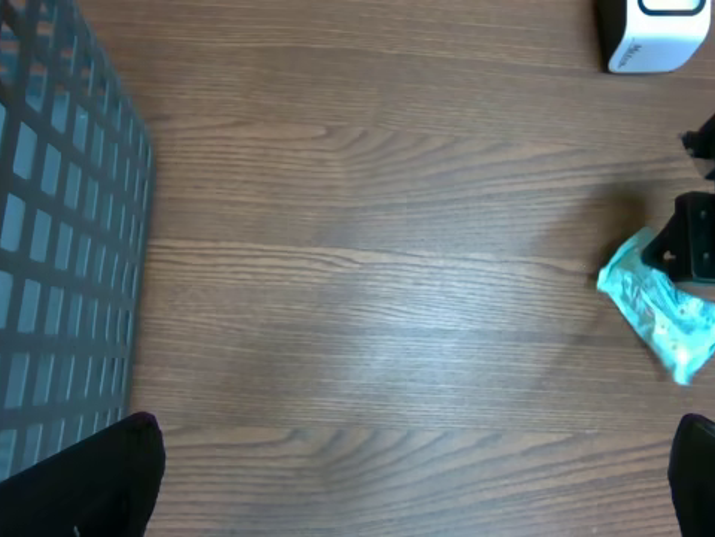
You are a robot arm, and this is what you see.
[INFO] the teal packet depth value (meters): 0.435
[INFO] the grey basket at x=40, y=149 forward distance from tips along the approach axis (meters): 0.176
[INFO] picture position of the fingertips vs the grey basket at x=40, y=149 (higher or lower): lower
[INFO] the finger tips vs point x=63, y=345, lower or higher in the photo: lower
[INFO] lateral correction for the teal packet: right
